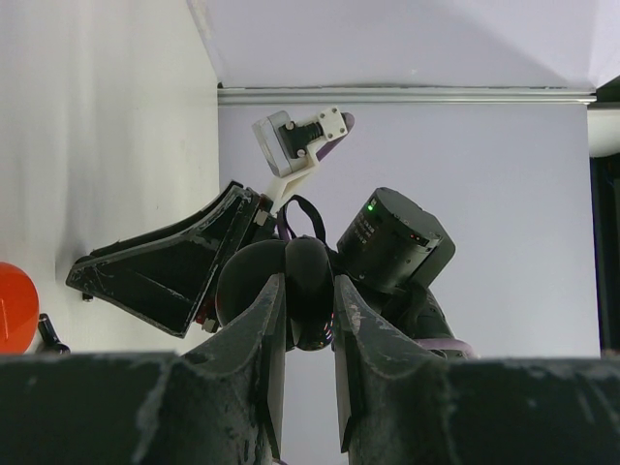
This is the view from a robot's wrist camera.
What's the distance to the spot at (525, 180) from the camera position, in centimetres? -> 92.4 centimetres
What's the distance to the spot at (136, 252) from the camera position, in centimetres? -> 23.7 centimetres
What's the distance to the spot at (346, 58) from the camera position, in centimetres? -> 77.0 centimetres
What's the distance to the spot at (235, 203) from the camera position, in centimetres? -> 23.7 centimetres
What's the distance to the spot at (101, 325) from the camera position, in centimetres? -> 28.5 centimetres
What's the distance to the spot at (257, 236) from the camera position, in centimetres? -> 24.4 centimetres
